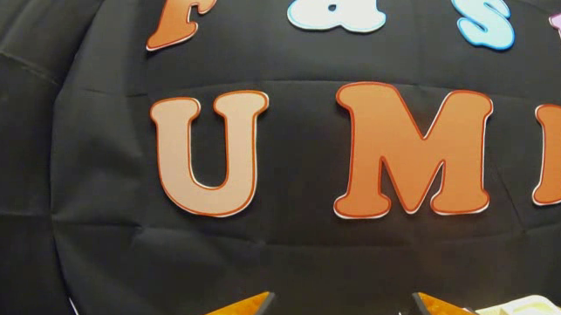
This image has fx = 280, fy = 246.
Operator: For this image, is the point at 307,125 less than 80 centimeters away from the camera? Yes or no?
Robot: Yes
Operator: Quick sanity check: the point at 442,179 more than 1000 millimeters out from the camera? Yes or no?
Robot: No
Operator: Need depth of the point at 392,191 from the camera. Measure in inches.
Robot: 22.1 inches
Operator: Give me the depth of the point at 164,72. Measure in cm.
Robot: 67.1 centimeters
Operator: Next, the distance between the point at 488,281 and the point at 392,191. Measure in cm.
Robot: 41.9 centimeters
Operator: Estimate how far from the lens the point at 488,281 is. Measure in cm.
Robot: 51.8 centimeters
